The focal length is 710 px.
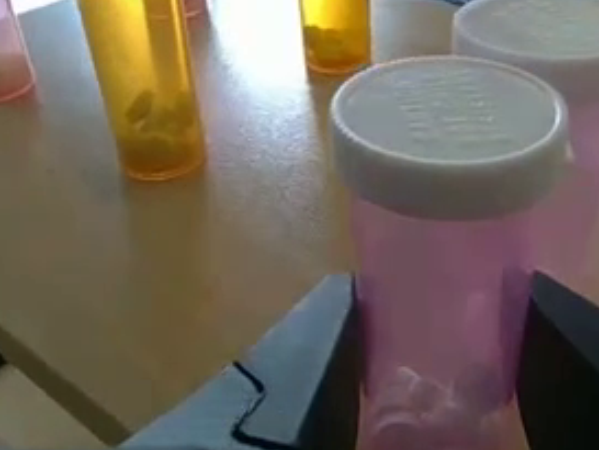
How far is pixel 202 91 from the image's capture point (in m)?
0.223

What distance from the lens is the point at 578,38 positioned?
3.55 inches

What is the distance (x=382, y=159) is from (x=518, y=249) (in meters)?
0.020

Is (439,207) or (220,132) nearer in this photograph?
(439,207)

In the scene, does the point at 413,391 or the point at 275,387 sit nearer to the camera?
the point at 275,387

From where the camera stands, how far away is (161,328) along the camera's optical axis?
141 millimetres

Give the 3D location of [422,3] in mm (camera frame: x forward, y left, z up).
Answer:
(277, -49, 89)

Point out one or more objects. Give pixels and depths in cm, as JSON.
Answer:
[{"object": "pink bottle", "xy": [444, 277], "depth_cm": 8.0}]

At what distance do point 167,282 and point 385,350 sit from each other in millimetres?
72

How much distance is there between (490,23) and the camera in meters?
0.095

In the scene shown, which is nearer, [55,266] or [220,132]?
[55,266]

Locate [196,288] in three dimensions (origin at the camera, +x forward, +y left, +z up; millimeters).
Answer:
(149, 21, -13)

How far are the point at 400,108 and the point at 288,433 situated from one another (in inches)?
1.44

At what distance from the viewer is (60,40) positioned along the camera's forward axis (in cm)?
26.4

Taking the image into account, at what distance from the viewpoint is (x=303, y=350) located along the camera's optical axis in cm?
7.9

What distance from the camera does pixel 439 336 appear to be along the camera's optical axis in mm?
86

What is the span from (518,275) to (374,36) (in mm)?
185

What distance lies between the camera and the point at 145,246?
16.3 centimetres
